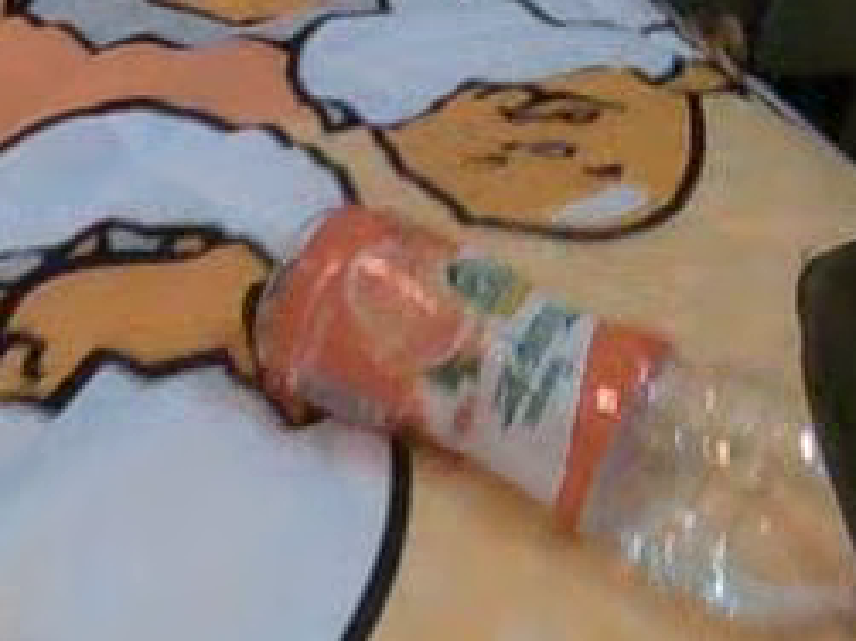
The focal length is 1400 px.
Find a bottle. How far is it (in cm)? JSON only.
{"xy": [666, 458], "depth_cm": 31.5}
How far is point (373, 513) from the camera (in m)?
0.325
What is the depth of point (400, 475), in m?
0.338
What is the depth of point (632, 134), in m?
0.497
